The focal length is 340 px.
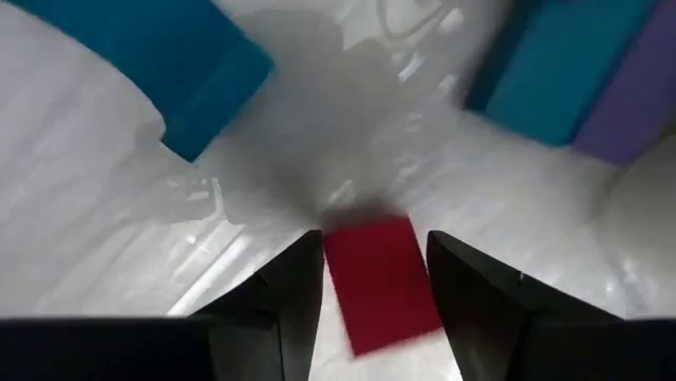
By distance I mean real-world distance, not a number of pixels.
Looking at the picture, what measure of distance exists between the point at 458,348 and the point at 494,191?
0.218ft

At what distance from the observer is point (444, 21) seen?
0.11m

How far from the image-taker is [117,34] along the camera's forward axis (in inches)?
3.23

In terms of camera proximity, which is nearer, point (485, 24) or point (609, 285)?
point (485, 24)

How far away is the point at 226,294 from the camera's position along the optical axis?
6.7cm

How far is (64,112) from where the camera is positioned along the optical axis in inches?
3.88

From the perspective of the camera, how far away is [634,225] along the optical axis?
13.0 centimetres

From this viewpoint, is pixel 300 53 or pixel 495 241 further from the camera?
pixel 495 241

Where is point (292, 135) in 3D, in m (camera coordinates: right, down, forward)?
(-0.014, -0.017, 0.111)

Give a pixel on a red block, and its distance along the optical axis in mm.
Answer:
(382, 280), 108 mm

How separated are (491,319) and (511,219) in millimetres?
78

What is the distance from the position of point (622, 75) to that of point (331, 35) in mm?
89

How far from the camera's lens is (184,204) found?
113mm

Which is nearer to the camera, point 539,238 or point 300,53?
point 300,53

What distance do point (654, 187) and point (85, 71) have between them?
182mm

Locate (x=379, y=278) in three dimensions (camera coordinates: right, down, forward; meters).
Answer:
(0.013, 0.028, 0.108)

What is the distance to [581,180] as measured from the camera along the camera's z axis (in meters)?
0.13

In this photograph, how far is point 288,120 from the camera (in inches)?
4.30
